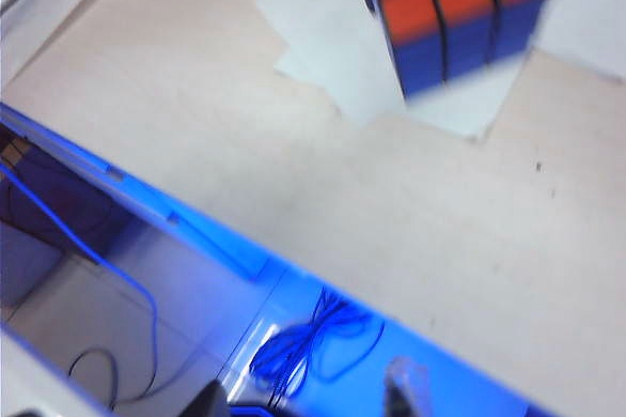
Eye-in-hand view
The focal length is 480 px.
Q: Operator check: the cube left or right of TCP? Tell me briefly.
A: Right, that's it.
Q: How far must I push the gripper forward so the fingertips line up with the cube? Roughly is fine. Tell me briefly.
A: Approx. 0.12 meters.
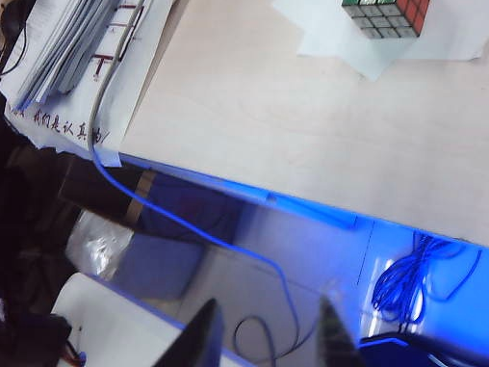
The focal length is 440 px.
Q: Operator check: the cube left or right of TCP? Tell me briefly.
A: Right, that's it.
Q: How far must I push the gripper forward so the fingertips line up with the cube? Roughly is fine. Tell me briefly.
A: Approx. 0.32 meters.
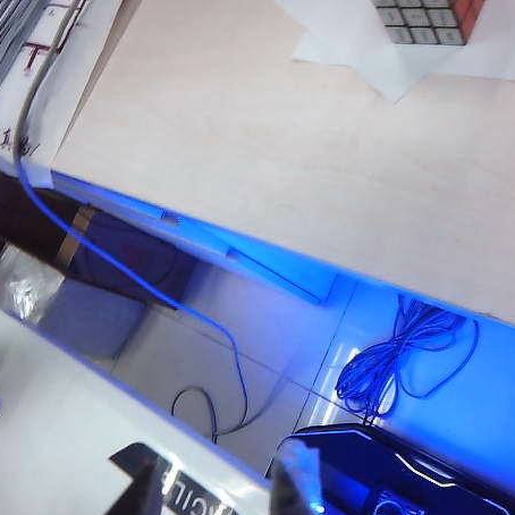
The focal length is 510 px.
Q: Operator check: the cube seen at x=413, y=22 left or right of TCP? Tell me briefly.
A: Right, that's it.
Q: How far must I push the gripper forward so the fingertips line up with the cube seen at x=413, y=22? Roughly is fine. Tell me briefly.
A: Approx. 0.34 meters.
